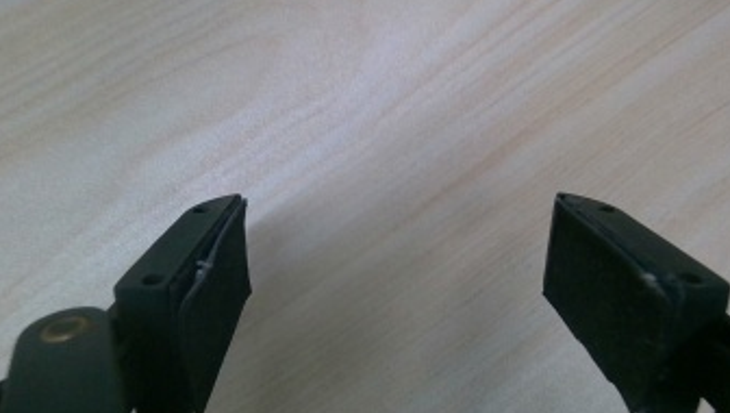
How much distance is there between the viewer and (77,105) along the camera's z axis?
11.7 centimetres

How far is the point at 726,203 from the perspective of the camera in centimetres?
14.5

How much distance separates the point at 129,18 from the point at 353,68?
0.060m

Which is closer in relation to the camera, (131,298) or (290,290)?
(131,298)

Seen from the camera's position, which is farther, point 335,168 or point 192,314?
point 335,168

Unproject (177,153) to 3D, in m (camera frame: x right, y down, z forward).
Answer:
(-0.048, -0.014, 0.119)

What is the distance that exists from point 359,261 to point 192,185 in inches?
1.87

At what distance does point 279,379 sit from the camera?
119 mm

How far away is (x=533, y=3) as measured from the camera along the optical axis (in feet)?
0.460

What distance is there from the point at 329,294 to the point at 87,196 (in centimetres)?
6.5

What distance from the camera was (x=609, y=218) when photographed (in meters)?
0.087

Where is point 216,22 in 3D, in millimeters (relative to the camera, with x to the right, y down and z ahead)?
(-40, -49, 124)

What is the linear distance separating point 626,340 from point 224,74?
0.108 m

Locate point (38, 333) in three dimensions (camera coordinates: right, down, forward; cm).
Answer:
(-4.4, 1.7, 6.2)

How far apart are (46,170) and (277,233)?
59mm

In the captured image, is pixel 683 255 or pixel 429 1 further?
pixel 429 1

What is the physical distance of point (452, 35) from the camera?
0.135m

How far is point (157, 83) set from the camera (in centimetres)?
12.0

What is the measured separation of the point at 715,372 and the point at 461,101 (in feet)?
0.287

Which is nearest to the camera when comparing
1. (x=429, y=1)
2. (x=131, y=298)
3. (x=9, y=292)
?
(x=131, y=298)

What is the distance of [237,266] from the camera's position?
0.091 m

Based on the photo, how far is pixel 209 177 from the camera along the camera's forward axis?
0.395ft

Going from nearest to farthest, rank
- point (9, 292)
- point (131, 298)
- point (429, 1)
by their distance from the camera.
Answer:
point (131, 298), point (9, 292), point (429, 1)
